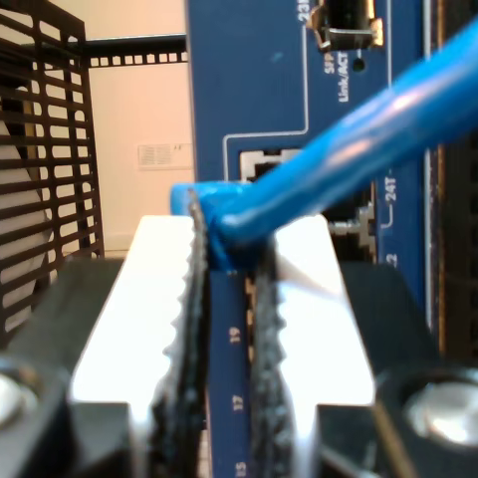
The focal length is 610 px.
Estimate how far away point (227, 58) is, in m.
0.117
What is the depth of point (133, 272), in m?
0.090
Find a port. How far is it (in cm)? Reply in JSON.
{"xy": [343, 24], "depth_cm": 11.5}
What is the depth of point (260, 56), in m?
0.117
